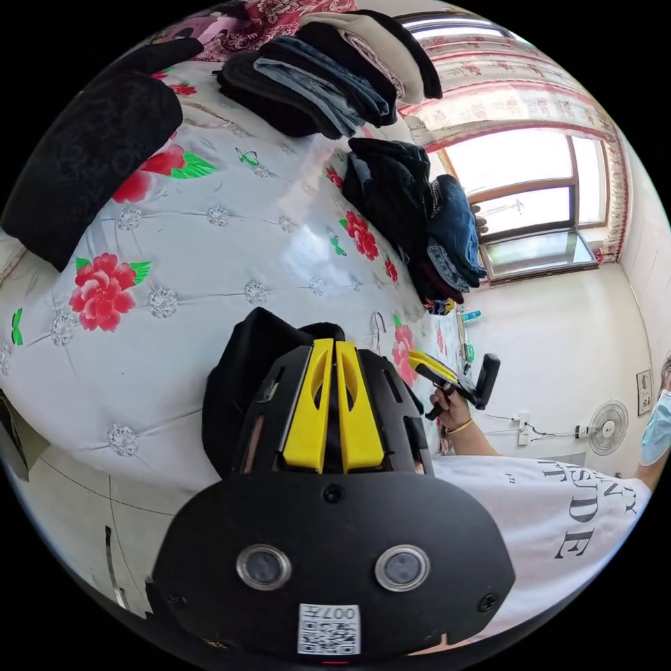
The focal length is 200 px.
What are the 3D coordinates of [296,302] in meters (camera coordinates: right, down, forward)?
(-0.072, -0.067, 0.331)

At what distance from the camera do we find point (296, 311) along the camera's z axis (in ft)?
1.082

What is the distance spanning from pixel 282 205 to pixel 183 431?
40.9 centimetres

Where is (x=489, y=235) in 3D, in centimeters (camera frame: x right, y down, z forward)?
(210.7, -147.9, 199.3)

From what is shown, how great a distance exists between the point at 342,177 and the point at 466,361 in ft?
7.606

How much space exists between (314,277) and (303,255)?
48mm

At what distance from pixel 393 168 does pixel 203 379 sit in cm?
71.1

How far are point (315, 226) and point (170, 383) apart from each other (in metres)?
0.402

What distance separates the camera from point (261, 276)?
0.283 metres

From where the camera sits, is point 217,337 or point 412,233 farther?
point 412,233

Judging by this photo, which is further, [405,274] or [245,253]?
[405,274]

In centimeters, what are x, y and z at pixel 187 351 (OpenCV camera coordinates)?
(-17.6, 1.1, 19.1)

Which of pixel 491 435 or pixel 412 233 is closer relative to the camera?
pixel 412 233

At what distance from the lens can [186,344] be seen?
0.628 ft

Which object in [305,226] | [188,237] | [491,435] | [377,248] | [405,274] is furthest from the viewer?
[491,435]

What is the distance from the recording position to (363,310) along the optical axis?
489 millimetres

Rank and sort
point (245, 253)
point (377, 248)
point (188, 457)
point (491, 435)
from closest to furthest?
point (188, 457) < point (245, 253) < point (377, 248) < point (491, 435)

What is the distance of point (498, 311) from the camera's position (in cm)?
209.1

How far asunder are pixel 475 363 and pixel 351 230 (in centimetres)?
248.7

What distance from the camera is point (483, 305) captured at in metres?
2.255

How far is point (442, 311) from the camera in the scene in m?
0.907

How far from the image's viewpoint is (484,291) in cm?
226.4

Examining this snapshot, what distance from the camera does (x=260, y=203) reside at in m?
0.287
